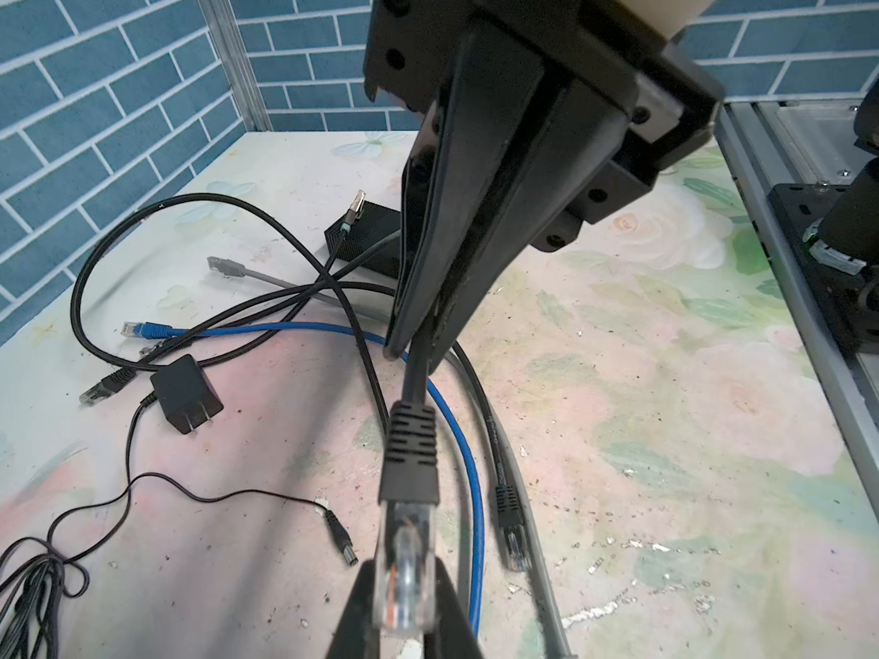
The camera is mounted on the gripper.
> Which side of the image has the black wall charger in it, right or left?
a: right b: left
b
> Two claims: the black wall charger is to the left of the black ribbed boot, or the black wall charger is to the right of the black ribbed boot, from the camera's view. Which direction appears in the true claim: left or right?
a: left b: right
a
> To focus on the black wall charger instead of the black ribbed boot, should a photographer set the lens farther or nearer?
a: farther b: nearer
a
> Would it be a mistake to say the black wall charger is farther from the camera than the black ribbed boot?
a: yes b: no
b
